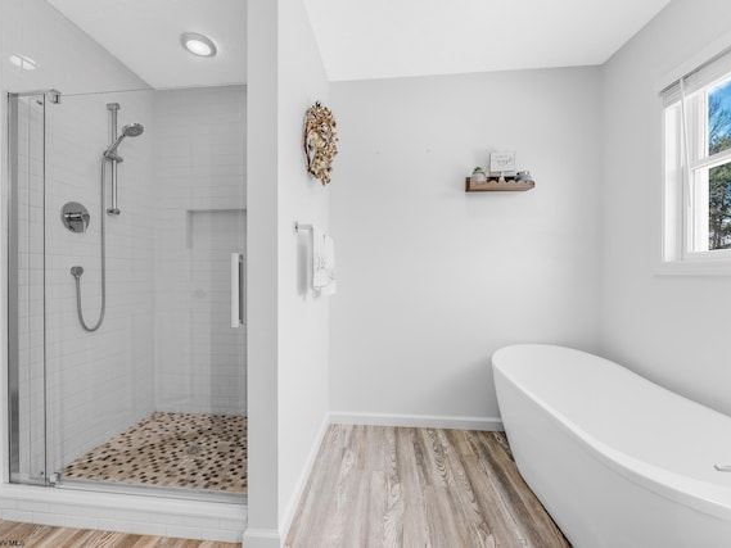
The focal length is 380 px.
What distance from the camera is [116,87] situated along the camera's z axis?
6.30ft

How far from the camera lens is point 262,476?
150 cm

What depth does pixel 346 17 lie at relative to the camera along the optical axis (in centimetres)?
216

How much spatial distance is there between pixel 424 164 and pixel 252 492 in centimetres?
232

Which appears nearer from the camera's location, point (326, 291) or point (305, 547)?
point (305, 547)

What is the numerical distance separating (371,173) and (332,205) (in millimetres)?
385

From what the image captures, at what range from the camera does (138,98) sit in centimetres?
187

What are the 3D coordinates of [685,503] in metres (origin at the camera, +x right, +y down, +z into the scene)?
(0.84, 0.60, 1.02)

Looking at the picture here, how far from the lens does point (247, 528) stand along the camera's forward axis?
1517 mm

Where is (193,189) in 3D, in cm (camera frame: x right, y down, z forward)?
(-86, -42, 184)

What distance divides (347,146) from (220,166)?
129 cm

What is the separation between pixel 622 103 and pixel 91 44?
126 inches

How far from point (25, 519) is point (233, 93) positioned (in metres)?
2.12

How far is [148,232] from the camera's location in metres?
1.89

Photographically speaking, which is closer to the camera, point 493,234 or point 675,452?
point 675,452

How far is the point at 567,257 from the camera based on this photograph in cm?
276

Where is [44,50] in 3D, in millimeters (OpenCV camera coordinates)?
(-1610, -1119, 1826)

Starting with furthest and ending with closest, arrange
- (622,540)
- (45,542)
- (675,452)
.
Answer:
(675,452) > (45,542) > (622,540)

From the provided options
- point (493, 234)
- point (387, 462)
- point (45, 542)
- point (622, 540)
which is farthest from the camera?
point (493, 234)

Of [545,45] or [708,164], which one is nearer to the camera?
[708,164]

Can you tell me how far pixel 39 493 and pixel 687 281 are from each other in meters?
3.29

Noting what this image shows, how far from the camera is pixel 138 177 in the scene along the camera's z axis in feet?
6.25

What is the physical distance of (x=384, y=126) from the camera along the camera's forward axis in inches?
112
